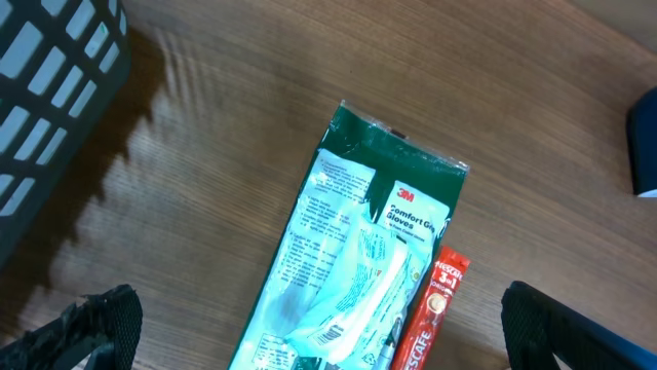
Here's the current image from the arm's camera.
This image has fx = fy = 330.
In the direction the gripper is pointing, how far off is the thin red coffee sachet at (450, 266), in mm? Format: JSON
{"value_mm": 170}

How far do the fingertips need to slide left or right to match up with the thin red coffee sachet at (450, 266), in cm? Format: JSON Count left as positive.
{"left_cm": -11.1}

